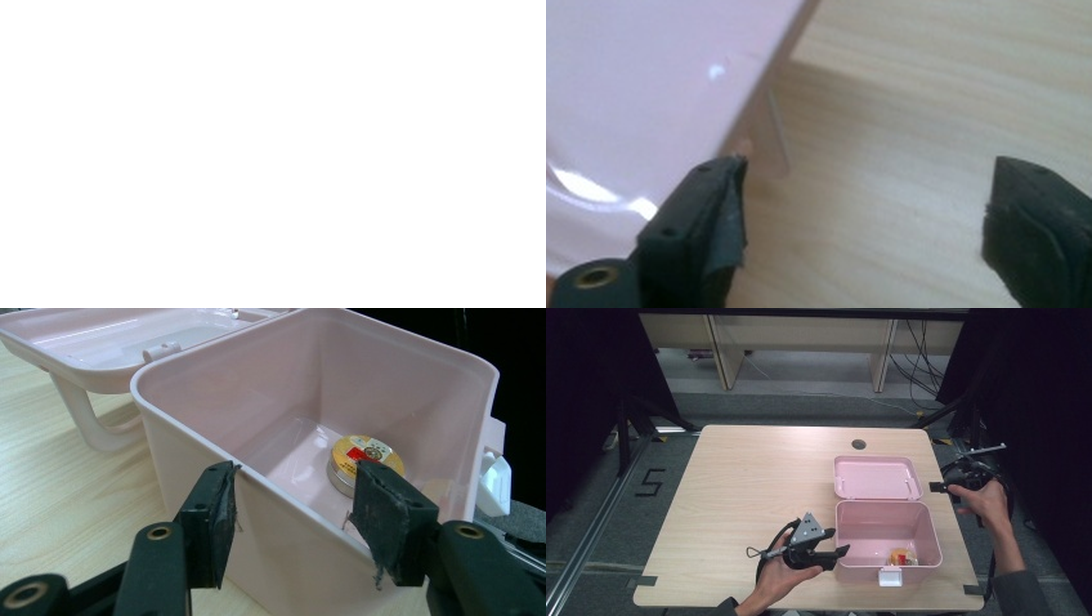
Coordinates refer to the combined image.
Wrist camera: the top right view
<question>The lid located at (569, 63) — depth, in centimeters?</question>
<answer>19.8 centimeters.</answer>
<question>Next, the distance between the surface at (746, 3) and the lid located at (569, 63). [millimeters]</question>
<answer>82 millimeters.</answer>
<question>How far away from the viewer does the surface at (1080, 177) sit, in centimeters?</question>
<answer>22.3 centimeters.</answer>
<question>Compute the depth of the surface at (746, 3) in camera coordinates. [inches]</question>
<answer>7.7 inches.</answer>
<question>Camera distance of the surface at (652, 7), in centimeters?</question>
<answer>20.2 centimeters.</answer>
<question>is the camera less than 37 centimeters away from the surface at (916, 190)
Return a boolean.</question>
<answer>True</answer>
